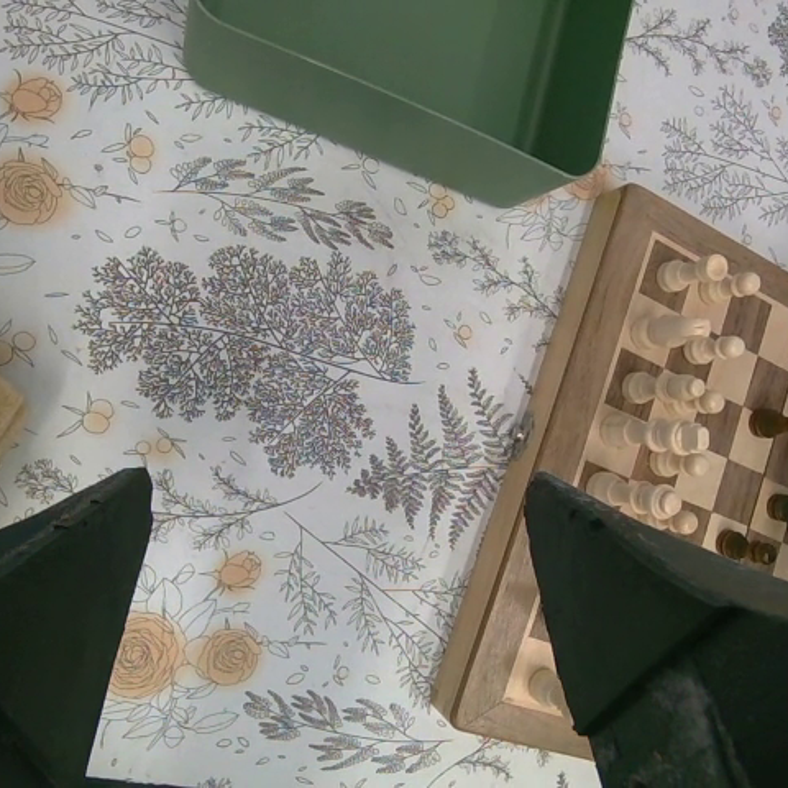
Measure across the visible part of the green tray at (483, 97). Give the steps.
Physical size ≈ 16.6 cm
Opposite edges: (242, 103), (609, 103)
Size in pixels = 609 − 242 = 367 px
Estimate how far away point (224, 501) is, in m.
0.289
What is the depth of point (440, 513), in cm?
32.3
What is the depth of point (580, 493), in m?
0.124
